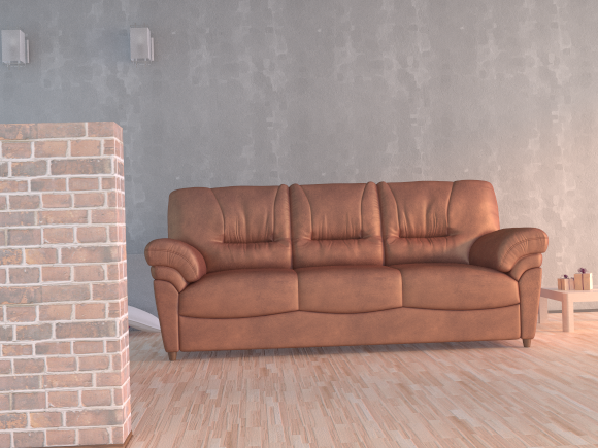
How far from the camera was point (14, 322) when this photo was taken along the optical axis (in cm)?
293

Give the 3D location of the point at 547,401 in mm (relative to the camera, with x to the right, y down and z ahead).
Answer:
(956, 680, 3506)

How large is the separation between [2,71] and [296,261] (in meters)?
2.68

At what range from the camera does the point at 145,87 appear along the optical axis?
658 cm

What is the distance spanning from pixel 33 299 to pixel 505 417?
1.67m

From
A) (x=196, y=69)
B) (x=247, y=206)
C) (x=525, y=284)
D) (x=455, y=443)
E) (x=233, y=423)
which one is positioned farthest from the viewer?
(x=196, y=69)

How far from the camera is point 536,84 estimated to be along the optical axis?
6.73m

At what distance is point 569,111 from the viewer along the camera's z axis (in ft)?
22.1

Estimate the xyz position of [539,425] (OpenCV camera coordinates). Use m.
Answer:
(0.82, 0.68, 3.09)

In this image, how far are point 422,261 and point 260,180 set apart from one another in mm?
1599

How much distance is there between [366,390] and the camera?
3840mm

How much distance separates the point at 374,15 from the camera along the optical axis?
6665mm

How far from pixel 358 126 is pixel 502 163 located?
3.61 feet

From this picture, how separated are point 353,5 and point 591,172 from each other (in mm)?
2145

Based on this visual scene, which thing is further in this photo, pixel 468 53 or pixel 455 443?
pixel 468 53

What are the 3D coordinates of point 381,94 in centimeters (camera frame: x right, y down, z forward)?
(61, -95, 667)

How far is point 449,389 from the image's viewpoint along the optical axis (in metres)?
3.81

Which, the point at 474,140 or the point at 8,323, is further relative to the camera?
the point at 474,140

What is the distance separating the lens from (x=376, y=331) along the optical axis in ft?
16.1

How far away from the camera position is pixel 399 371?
14.2 feet

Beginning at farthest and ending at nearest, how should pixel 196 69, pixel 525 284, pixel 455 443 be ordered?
pixel 196 69
pixel 525 284
pixel 455 443

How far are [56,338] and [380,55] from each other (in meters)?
4.29
